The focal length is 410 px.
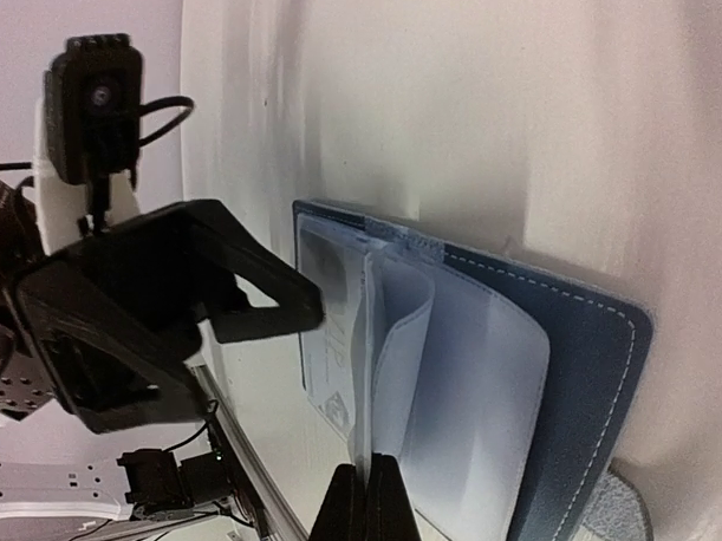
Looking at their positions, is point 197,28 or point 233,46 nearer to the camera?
point 233,46

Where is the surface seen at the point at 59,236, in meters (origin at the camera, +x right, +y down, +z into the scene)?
(-0.127, -0.015, 0.139)

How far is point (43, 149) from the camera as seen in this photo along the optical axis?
11.9cm

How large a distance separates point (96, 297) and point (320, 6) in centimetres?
14.5

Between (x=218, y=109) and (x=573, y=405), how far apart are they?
1.075 ft

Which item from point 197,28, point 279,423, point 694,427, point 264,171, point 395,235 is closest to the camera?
point 694,427

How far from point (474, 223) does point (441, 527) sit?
4.48 inches

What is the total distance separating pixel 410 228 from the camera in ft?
0.420

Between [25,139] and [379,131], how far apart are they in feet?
1.731

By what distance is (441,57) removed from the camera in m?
0.102

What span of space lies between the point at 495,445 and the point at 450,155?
3.20 inches

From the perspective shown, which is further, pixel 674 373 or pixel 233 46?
pixel 233 46

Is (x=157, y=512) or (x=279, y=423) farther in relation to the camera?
(x=157, y=512)

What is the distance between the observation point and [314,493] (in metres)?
0.257

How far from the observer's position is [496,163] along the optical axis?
9.5 centimetres

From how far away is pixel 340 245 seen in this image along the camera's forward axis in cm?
14.8

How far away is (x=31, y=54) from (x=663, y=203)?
63.8 centimetres

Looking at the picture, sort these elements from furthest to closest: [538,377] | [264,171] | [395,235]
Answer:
[264,171]
[395,235]
[538,377]

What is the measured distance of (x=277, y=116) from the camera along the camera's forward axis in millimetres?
204

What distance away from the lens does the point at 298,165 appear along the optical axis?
0.190 metres

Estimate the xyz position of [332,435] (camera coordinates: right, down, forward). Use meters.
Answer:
(-0.015, 0.090, 0.208)

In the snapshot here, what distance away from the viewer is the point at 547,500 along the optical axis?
88 millimetres

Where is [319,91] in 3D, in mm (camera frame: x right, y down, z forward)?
(-18, -77, 162)
